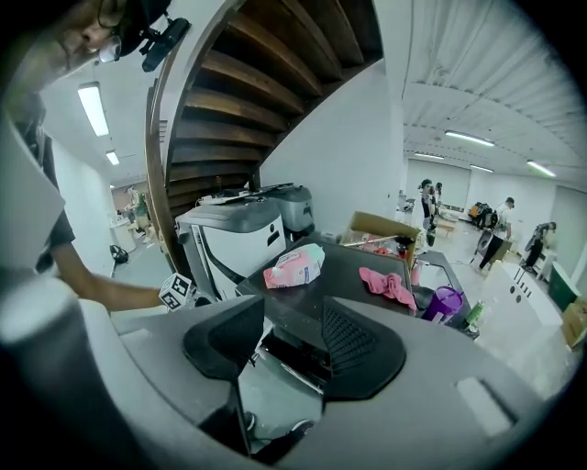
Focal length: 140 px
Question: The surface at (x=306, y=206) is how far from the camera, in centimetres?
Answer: 142.3

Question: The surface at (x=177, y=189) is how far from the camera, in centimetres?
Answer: 130.6

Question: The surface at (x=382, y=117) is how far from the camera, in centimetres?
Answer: 99.4

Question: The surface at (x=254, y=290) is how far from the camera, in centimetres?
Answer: 46.8

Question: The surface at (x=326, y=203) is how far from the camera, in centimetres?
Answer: 161.2

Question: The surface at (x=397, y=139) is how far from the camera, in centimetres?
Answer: 119.6

